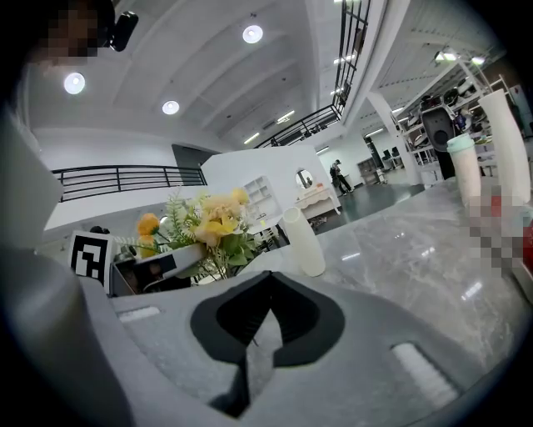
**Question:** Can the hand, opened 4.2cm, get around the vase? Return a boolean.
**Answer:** false

